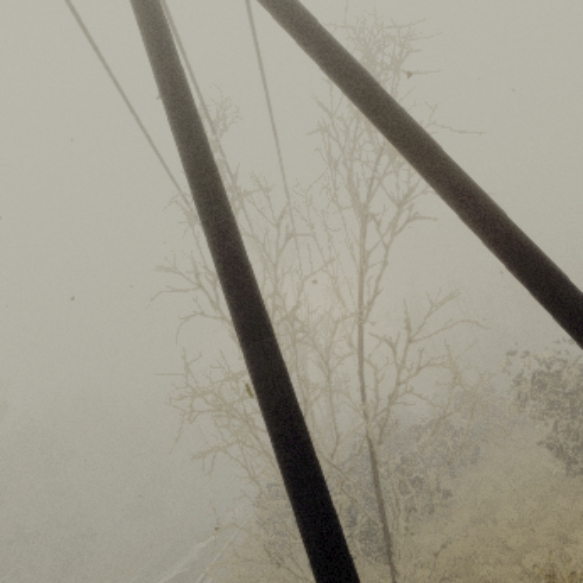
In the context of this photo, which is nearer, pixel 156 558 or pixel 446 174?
pixel 446 174

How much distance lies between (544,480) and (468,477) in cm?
530

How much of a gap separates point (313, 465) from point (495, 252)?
189 cm

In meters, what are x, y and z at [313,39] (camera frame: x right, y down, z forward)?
(0.17, -1.92, 4.10)

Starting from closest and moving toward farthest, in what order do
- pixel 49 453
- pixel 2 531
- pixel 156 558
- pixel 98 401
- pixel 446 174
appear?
pixel 446 174 < pixel 2 531 < pixel 156 558 < pixel 49 453 < pixel 98 401

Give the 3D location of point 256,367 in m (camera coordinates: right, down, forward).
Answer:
(-0.24, 0.50, 3.59)

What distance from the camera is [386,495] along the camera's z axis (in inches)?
750

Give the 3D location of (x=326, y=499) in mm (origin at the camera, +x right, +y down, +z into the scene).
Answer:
(224, 1309, 3421)

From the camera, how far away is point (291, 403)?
3.55m

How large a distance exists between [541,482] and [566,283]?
15.6 metres

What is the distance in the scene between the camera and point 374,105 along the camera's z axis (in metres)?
3.95

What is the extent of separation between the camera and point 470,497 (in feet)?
62.2

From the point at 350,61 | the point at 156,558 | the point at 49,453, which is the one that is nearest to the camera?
the point at 350,61

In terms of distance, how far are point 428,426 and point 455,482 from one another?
2.72 meters

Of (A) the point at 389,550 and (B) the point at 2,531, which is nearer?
(A) the point at 389,550

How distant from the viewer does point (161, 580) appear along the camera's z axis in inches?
1106

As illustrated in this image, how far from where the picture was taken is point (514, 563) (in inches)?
496

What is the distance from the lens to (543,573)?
7.93 meters

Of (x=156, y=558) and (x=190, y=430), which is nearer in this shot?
(x=156, y=558)

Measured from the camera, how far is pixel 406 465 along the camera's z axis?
782 inches
